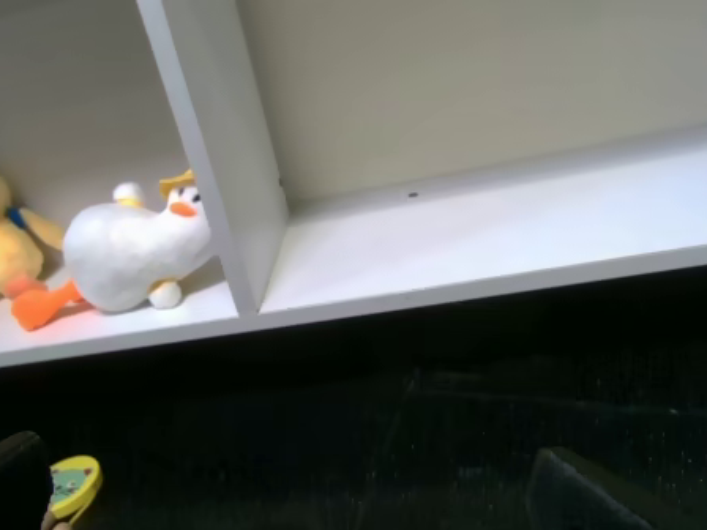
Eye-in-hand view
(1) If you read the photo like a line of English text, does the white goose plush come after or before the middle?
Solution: before
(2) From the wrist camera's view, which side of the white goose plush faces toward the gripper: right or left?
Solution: right
